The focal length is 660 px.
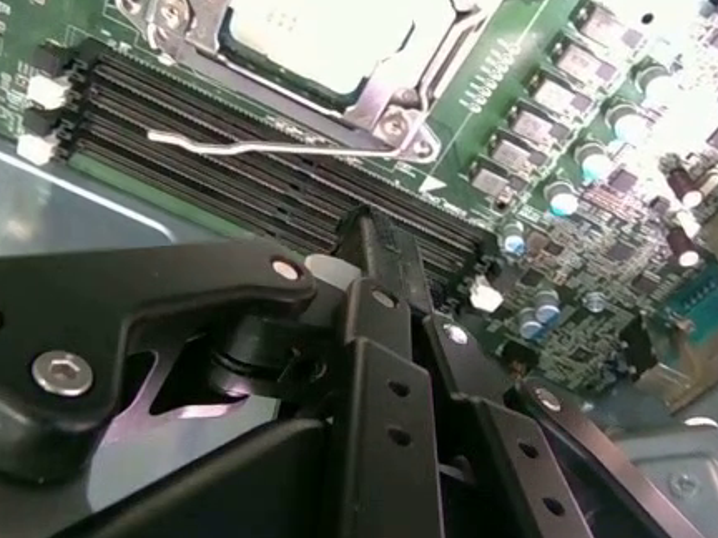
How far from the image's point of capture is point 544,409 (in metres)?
0.118

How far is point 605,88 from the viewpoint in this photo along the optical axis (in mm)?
191

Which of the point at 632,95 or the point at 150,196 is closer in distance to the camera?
the point at 632,95

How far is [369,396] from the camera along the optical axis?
89 millimetres

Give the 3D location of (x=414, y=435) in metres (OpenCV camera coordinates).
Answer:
(0.007, 0.022, 0.086)

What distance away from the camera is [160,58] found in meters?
0.192

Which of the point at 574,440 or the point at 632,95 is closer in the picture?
the point at 574,440

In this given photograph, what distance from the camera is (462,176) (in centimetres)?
21.2

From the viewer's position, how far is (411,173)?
21.2 cm

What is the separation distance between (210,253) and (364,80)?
0.328ft

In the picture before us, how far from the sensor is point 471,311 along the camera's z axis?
0.222m

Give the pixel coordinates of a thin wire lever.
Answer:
(280, 145)

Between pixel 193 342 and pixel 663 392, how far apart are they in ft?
0.586

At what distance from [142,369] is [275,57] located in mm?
116

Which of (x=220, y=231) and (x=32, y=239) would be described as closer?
(x=32, y=239)

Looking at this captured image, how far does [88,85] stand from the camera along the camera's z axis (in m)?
0.194

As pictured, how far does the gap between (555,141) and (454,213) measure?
39 millimetres

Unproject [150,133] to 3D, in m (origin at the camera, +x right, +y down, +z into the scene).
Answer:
(-0.066, -0.043, 0.207)
